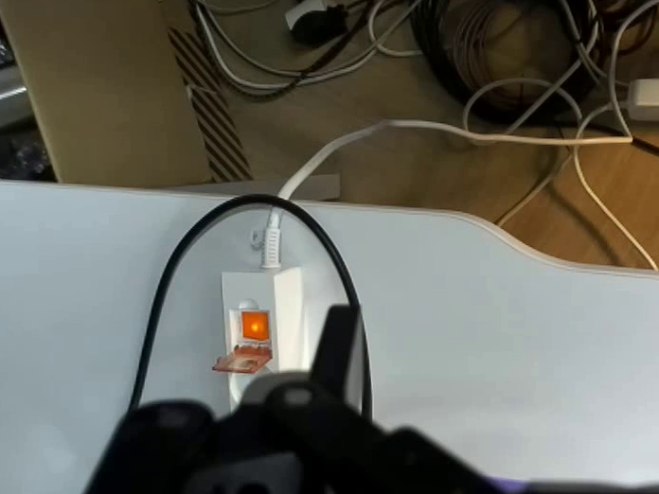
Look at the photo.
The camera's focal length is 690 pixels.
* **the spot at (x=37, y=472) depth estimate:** 68.7 centimeters
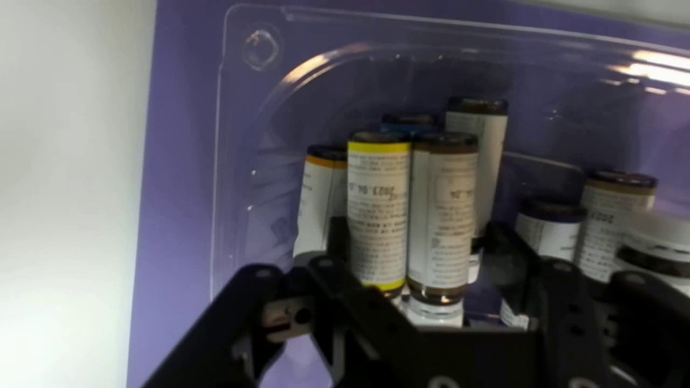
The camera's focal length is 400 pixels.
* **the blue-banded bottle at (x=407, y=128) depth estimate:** 15.8 centimeters
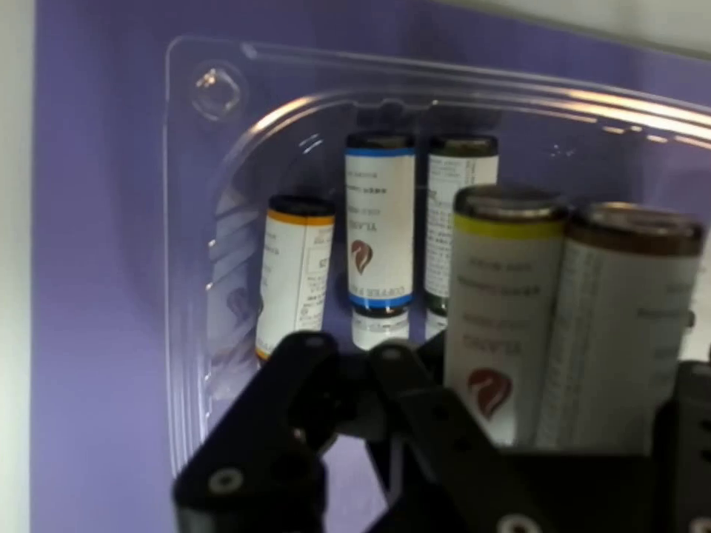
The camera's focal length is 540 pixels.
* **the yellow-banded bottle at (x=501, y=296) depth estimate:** 10.9 centimeters
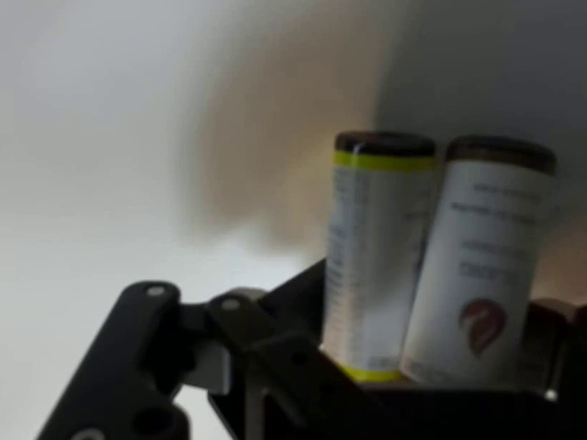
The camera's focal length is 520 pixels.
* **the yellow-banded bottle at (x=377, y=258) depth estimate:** 12.4 centimeters
